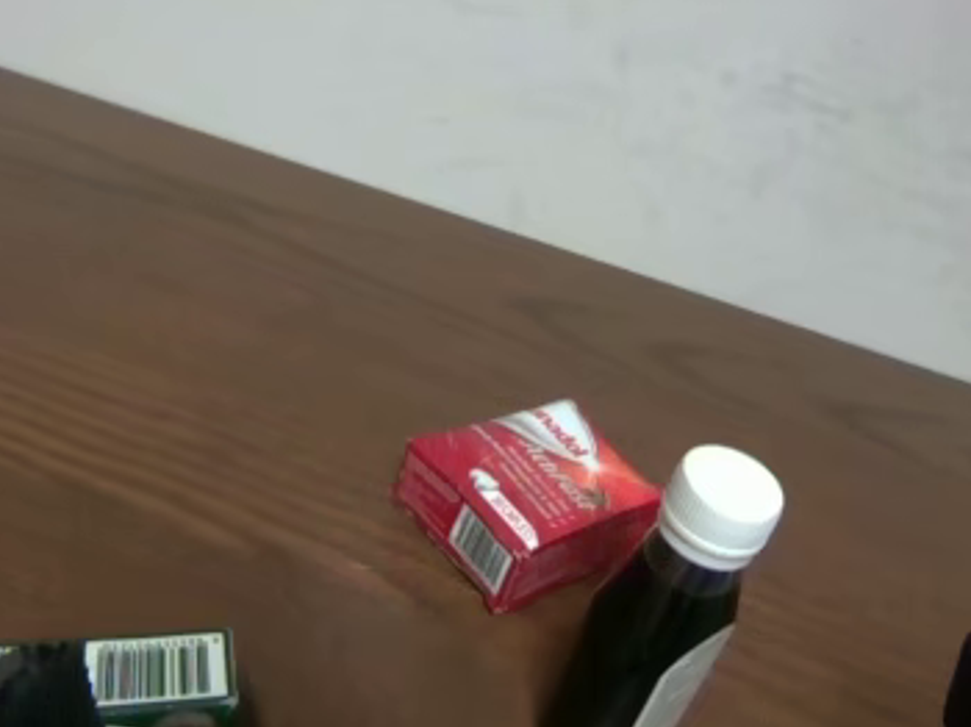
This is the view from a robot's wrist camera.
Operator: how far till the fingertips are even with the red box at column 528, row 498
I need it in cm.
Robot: 20.8 cm
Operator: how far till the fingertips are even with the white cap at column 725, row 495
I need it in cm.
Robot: 13.2 cm
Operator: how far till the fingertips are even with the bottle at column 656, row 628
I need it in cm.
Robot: 12.6 cm
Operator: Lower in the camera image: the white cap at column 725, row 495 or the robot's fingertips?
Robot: the robot's fingertips
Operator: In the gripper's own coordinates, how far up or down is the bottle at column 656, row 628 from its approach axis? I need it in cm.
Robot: down: 10.8 cm
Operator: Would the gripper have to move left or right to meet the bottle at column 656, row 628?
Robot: right
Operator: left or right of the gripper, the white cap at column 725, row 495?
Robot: right
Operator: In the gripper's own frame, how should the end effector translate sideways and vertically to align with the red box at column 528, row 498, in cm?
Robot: right: 1.1 cm, down: 11.9 cm
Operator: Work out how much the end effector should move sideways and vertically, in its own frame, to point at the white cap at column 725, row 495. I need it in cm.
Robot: right: 6.1 cm, down: 6.7 cm
